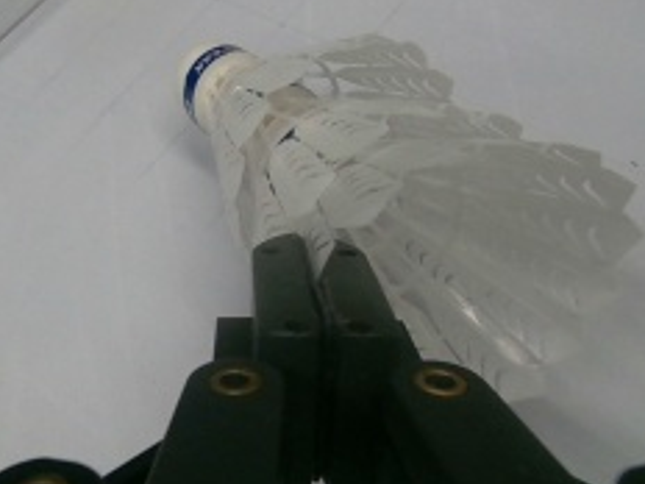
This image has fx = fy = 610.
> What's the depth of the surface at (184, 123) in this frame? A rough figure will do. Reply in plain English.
19 centimetres, roughly.
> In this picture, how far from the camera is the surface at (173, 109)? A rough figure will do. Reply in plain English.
Estimated at 20 centimetres.
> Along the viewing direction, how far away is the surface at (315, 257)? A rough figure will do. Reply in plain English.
Maybe 11 centimetres.
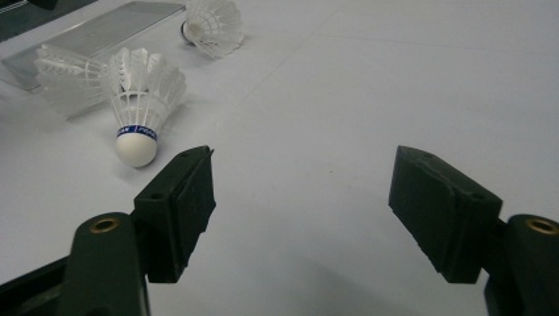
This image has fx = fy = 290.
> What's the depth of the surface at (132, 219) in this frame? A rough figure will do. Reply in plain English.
7 centimetres, roughly.
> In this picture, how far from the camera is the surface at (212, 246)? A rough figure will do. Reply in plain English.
Estimated at 15 centimetres.
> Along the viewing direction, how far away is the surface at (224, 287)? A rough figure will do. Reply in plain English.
Maybe 13 centimetres.
